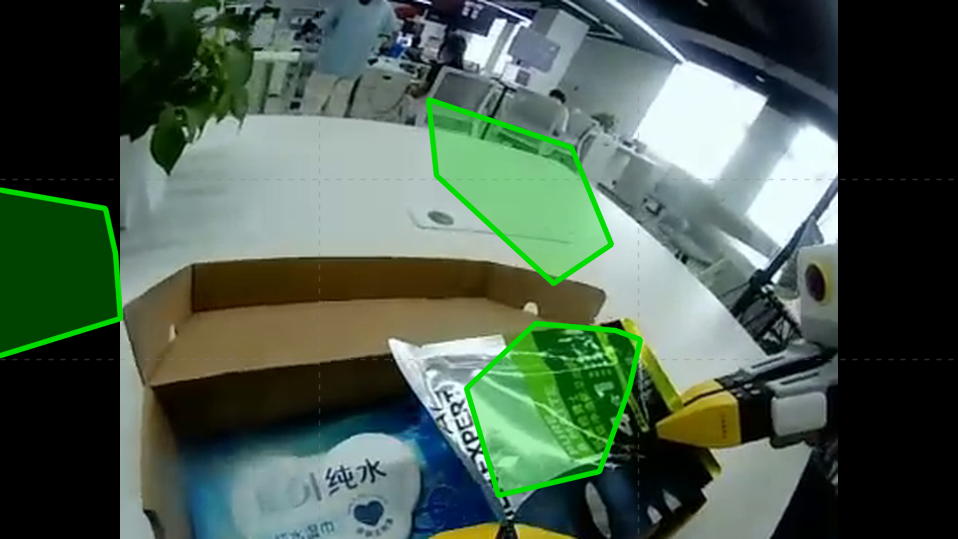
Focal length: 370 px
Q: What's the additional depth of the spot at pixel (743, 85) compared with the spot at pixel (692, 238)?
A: 0.80 meters
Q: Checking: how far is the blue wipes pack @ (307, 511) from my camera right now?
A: 0.14 meters
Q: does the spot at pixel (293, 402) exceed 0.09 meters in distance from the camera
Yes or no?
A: yes
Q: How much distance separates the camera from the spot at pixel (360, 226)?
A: 0.47 meters
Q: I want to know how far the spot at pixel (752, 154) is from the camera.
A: 3.48 meters
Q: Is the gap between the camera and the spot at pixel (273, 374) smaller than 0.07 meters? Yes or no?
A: no
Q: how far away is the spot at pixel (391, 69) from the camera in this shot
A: 2.66 meters
